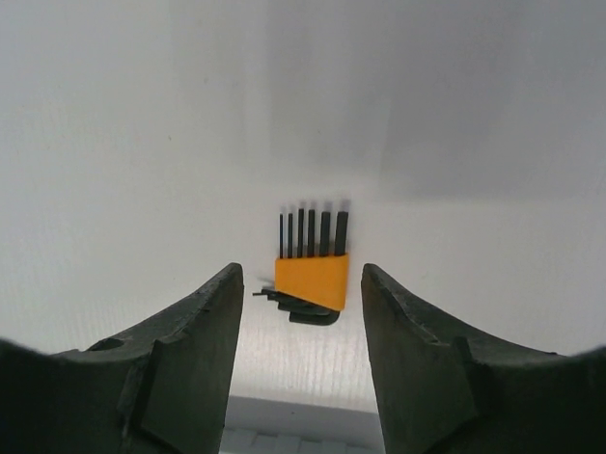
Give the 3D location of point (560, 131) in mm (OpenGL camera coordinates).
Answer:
(108, 40, -156)

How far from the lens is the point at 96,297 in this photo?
0.220 meters

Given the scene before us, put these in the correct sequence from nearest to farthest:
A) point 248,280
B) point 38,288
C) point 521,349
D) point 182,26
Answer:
point 521,349 < point 182,26 < point 248,280 < point 38,288

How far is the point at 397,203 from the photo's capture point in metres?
0.176

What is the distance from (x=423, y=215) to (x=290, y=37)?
0.327 ft

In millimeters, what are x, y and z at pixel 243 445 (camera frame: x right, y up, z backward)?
(-34, -125, -213)

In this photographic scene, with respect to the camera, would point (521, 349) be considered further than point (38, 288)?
No

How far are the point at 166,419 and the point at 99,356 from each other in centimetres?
1.6

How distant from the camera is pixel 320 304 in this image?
7.45 inches

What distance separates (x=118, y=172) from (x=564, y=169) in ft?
0.694

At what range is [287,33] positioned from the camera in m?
0.164

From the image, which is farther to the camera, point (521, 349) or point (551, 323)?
point (551, 323)

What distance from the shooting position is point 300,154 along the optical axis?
177mm

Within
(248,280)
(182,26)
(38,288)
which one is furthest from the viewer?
(38,288)

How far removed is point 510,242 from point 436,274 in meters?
0.036

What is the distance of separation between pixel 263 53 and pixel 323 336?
0.144 metres

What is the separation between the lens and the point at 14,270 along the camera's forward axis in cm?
22.4

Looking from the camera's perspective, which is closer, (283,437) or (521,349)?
(521,349)

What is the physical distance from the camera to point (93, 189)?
0.658 feet

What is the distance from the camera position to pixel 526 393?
0.152ft

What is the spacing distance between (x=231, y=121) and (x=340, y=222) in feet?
0.230

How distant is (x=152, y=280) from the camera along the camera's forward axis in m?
0.210

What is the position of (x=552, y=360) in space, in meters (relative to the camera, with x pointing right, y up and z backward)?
(0.028, -0.015, -0.042)
